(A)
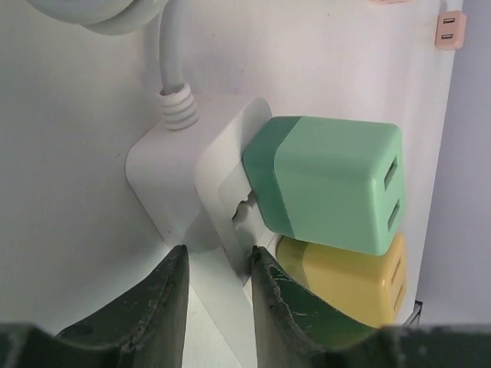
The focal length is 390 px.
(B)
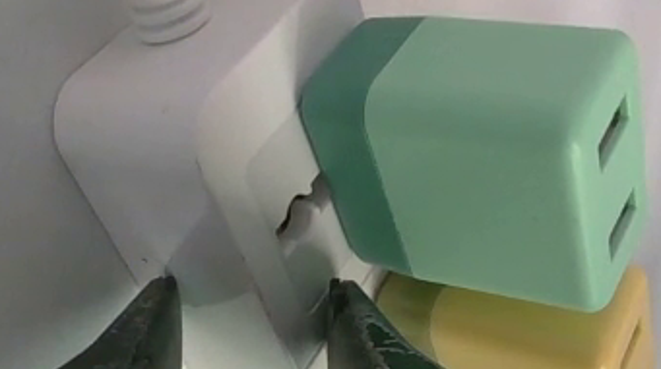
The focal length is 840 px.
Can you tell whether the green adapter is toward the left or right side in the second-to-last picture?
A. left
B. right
B

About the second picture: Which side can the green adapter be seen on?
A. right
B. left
A

